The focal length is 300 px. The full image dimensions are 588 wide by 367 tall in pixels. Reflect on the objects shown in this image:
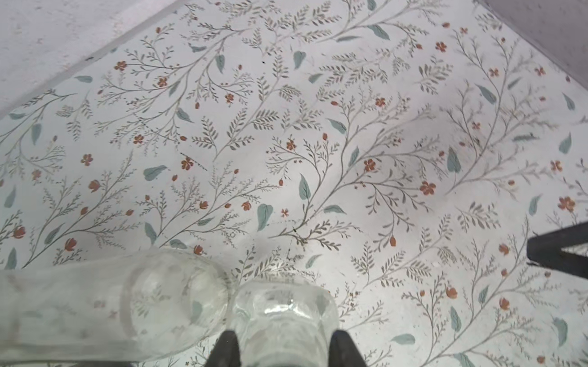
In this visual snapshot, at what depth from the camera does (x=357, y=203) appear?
1.234 ft

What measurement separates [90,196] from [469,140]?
19.65 inches

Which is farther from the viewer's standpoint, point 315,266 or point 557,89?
point 557,89

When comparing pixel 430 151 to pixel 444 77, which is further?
pixel 444 77

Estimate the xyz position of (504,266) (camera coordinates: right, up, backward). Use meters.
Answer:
(0.239, -0.088, -0.349)

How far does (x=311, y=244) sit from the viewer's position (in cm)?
36.5

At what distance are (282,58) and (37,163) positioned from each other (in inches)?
14.45

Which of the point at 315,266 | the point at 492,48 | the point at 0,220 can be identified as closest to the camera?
the point at 315,266

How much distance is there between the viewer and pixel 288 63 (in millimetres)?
439

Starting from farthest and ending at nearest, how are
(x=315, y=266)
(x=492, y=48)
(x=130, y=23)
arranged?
(x=130, y=23)
(x=492, y=48)
(x=315, y=266)

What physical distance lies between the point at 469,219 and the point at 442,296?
0.302 ft

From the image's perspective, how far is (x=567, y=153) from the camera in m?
0.385

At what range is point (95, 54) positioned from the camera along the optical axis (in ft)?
1.532

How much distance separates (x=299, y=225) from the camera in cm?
37.1

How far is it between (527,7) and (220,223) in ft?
1.796

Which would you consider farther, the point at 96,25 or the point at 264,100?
the point at 96,25

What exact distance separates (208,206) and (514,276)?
1.203 ft

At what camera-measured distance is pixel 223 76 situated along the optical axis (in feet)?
1.432

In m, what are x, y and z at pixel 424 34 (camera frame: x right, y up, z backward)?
(0.193, 0.208, -0.445)

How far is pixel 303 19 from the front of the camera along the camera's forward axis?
460 mm

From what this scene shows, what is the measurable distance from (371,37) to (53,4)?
0.450 metres

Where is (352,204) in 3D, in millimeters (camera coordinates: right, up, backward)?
(71, -24, -376)

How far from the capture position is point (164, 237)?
37.3 centimetres
